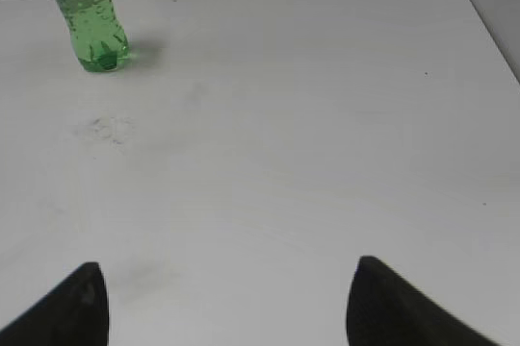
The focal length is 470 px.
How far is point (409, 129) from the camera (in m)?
0.459
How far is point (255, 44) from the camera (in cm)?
54.9
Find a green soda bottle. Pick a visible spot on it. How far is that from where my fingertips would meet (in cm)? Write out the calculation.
Where the fingertips would meet: at (229, 298), depth ≈ 12.1 cm
Green soda bottle: at (100, 44), depth ≈ 51.4 cm
Forward = object depth − fingertip depth = 51.4 − 12.1 = 39.3 cm
Right of the fingertips ≈ -14.3 cm
Down from the fingertips ≈ -19.4 cm
Straight-line distance = √(forward² + right² + down²) = √(39.3² + (-14.3)² + (-19.4)²) = 46.1 cm
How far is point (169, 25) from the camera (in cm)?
58.1
